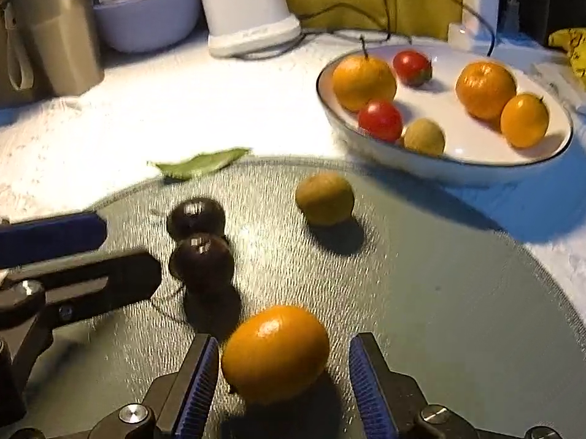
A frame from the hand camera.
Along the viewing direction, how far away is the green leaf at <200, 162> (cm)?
Close to 23.1cm.
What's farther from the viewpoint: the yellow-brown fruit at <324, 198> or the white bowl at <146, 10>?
The more distant is the white bowl.
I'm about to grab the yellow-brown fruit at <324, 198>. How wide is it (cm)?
It measures about 2.6cm.
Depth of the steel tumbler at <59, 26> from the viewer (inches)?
Approximately 11.0in.
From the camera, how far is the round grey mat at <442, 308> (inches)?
Looks like 5.7in.
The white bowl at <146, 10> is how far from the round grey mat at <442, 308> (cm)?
Looks like 40.0cm.
